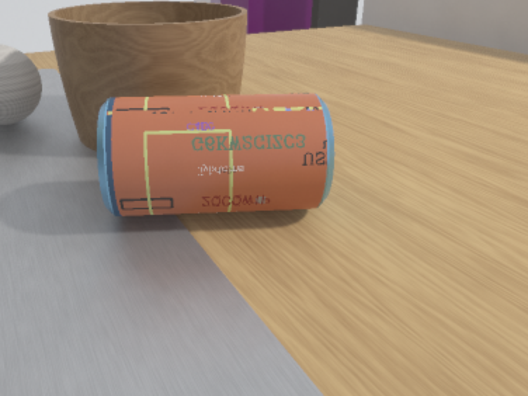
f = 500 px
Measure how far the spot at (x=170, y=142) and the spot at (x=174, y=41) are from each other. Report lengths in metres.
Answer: 0.104
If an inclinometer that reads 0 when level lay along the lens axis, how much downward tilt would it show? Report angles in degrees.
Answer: 27
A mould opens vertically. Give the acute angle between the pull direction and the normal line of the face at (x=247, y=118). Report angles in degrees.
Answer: 35
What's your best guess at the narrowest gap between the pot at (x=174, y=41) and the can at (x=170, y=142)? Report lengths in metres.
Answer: 0.039
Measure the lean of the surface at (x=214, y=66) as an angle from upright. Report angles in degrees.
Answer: 5
